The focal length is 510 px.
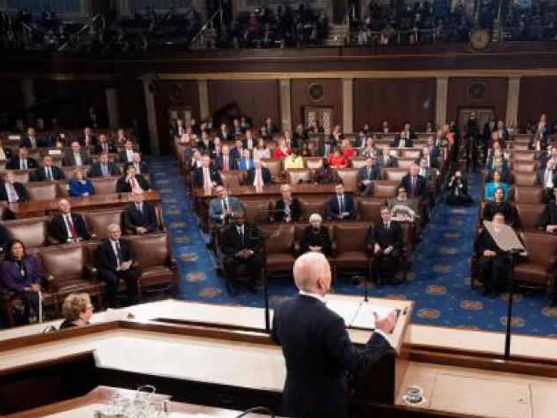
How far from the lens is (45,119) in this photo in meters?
19.3

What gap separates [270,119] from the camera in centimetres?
1791

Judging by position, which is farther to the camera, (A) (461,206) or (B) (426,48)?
(B) (426,48)

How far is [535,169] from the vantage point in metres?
9.87

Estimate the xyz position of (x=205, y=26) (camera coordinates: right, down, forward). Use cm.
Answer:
(-260, -678, 1993)

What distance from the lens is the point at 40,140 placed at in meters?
16.0

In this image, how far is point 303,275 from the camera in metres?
2.36

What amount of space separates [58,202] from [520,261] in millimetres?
6609

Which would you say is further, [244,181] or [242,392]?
[244,181]

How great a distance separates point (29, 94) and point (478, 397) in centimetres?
1971

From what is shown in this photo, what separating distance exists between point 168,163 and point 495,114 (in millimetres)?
10696

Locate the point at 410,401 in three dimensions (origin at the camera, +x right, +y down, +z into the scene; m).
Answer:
(0.69, 1.00, 2.57)

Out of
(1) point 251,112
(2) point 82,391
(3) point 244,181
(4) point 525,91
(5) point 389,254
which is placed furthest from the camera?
(1) point 251,112

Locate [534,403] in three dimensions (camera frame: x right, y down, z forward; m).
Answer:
(1.33, 1.01, 2.49)

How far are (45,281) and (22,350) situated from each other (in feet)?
10.2

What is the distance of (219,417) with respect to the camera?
2.28 m

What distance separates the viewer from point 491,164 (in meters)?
10.3

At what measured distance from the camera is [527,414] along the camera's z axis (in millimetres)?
2399

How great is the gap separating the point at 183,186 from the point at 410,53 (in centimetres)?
799

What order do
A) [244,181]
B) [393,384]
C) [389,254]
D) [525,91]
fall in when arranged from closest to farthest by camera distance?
[393,384] → [389,254] → [244,181] → [525,91]

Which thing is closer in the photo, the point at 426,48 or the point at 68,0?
the point at 426,48

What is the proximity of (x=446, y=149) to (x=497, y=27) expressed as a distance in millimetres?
4620

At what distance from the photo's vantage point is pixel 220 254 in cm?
749
